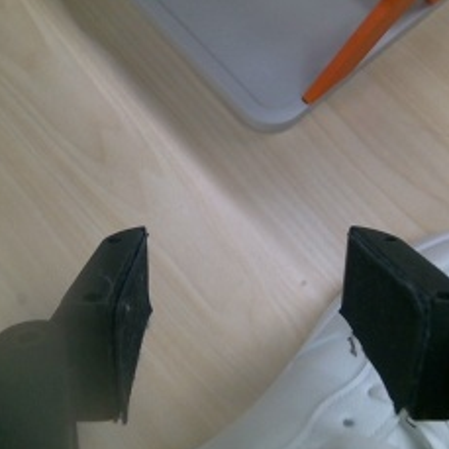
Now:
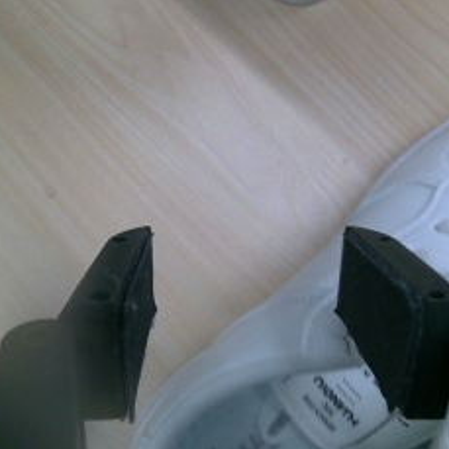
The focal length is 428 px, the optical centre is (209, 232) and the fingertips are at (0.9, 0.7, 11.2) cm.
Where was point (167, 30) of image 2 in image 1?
[143, 148]
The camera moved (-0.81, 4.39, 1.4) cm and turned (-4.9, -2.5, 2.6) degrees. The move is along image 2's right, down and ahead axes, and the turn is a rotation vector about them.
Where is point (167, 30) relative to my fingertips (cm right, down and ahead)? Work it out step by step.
Match in image 1: (143, 148)
Lens distortion: small
Corrected for the turn = (143, 148) rotated by (4.9, 2.5, -2.6) degrees = (156, 113)
Shift in y = 113 − 30 = 83 px
Pixels from centre = 113 − 232 = -119 px
Depth = (focal length × move down − pixels from centre × move ahead) / shift = (428 × 4.39 − (-119) × 1.4) / 83 = (1878.92 − (-166.6)) / 83 = 2045.52 / 83 = 24.6 cm
Right of the camera = (x − centre x) × depth / focal length = (167 − 209) × 24.6 / 428 = -2.4 cm
Down from the camera = (y − centre y) × depth / focal length = (30 − 232) × 24.6 / 428 = -11.6 cm
Offset = (right, down, depth) − fingertips = (-2.4, -11.6, 24.6) − (0.9, 0.7, 11.2) = (-3.3, -12.3, 13.4) cm
Is that point where the fingertips would close? no
